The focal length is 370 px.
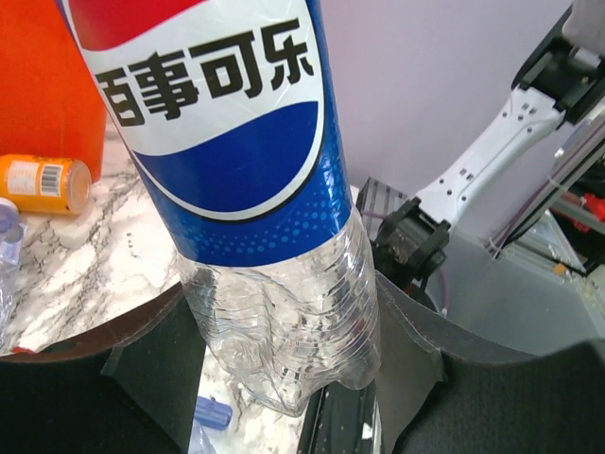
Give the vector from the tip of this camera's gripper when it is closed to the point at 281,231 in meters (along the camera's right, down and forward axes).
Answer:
(0.001, -0.019, -0.066)

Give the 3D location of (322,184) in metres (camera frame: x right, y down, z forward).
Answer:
(0.004, -0.010, 0.083)

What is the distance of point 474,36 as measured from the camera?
606 millimetres

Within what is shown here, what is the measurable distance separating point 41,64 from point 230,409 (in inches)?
15.12

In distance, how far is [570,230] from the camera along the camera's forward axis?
1.288 metres

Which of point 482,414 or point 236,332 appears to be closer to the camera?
point 482,414

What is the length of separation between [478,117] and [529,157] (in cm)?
12.2

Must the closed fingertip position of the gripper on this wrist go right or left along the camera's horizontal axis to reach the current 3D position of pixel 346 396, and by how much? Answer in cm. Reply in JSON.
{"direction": "right", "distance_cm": 5.2}

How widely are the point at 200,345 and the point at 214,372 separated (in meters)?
0.273

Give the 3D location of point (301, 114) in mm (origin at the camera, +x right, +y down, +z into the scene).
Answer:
(-1, -23, 73)

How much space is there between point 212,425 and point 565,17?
0.552 meters

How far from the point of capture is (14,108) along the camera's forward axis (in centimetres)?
38.6

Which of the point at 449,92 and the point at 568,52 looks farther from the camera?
the point at 449,92

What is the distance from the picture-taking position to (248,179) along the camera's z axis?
7.5 centimetres

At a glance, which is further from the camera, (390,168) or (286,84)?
(390,168)

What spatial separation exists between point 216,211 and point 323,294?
36 mm

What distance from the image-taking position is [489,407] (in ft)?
0.177

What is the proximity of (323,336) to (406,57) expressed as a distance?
0.663 metres

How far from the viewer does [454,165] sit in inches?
17.72

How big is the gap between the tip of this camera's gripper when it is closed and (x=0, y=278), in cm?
32.8

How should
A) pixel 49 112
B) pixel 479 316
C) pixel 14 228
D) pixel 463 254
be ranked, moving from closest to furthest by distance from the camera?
1. pixel 14 228
2. pixel 49 112
3. pixel 479 316
4. pixel 463 254

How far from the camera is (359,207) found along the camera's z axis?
0.713 metres

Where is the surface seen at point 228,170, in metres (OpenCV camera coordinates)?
(-0.015, -0.012, 0.074)

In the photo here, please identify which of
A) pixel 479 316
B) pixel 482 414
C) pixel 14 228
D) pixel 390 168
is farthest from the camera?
pixel 390 168

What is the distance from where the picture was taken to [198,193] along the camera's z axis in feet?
0.253

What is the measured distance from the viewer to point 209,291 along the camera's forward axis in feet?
0.316

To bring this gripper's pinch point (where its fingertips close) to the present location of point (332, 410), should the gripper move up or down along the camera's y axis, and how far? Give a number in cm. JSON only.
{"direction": "down", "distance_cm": 17.1}
